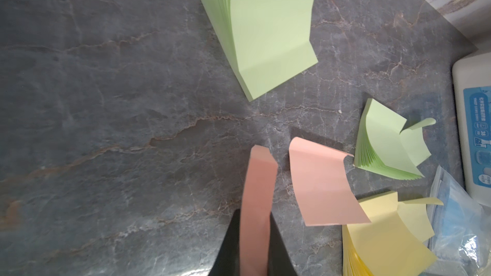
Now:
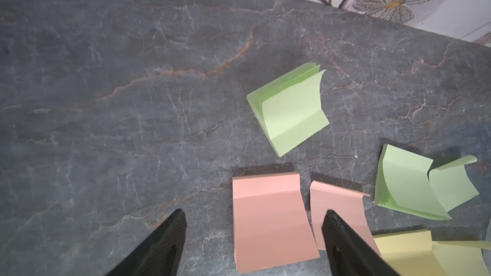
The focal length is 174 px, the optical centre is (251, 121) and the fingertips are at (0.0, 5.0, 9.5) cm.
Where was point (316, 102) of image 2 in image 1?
[305, 27]
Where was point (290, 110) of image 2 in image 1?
[273, 27]
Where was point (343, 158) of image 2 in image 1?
[327, 112]
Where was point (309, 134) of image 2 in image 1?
[293, 73]
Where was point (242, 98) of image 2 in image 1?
out of view
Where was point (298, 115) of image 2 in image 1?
[281, 43]
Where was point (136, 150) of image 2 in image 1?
out of view
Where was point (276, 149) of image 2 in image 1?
[248, 88]
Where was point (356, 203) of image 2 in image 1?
[337, 166]
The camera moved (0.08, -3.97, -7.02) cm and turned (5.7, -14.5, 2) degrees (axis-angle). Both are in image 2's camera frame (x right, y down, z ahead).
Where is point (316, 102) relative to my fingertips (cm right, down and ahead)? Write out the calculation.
In image 1: (305, 27)
Lens distortion: small
With the camera's turn undone = (305, 27) rotated by (-5.7, 14.5, -2) degrees = (351, 36)
Parallax in y = 36 - 102 = -66 px
Pixels from centre = 36 - 121 = -85 px
Depth = (focal length × move down - pixels from centre × move ahead) / parallax = (174 × (-3.97) - (-85) × (-7.02)) / (-66) = (-690.78 - 596.7) / (-66) = -1287.48 / (-66) = 19.5 cm
Right of the camera ≈ 7.2 cm
Down from the camera ≈ -2.0 cm
From the fingertips = (right, down, depth) - fingertips = (7.2, -2.0, 19.5) - (0.0, 5.0, 9.5) = (7.2, -7.0, 10.0) cm
Between the fingers? no
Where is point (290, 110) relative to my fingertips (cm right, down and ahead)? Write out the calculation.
In image 1: (273, 27)
Lens distortion: small
With the camera's turn undone = (273, 27) rotated by (-5.7, 14.5, -2) degrees = (315, 42)
Parallax in y = 42 - 110 = -68 px
Pixels from centre = 42 - 121 = -79 px
Depth = (focal length × move down - pixels from centre × move ahead) / parallax = (174 × (-3.97) - (-79) × (-7.02)) / (-68) = (-690.78 - 554.58) / (-68) = -1245.36 / (-68) = 18.3 cm
Right of the camera = (x - centre x) × depth / focal length = (290 - 251) × 18.3 / 174 = 4.1 cm
Down from the camera = (y - centre y) × depth / focal length = (110 - 121) × 18.3 / 174 = -1.2 cm
From the fingertips = (right, down, depth) - fingertips = (4.1, -1.2, 18.3) - (0.0, 5.0, 9.5) = (4.1, -6.2, 8.8) cm
Between the fingers? no
